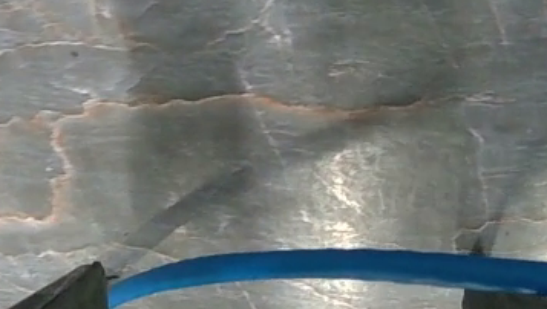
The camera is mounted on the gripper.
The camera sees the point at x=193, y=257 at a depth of seventeen centimetres.
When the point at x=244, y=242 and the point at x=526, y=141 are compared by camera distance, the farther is the point at x=244, y=242.
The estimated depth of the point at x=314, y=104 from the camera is thirteen centimetres.
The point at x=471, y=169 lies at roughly thirteen centimetres from the camera.
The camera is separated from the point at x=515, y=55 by eleven centimetres.
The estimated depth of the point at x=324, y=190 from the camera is fourteen centimetres.
